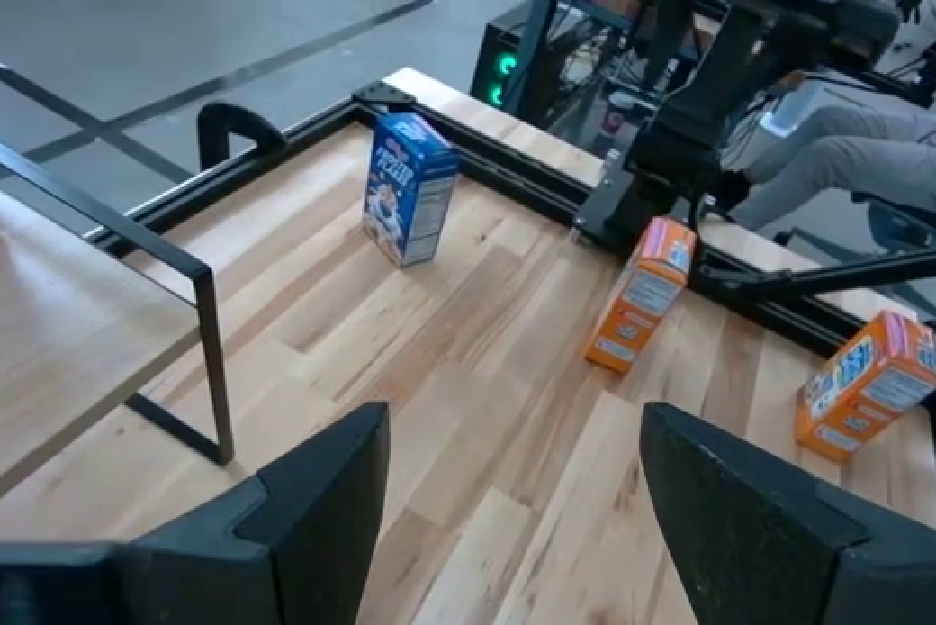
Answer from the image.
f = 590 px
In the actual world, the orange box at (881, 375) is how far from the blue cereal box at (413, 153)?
42.2 cm
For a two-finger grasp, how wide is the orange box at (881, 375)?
7.3 cm
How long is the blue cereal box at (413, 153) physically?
13.7 cm
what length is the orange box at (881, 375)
14.1 cm
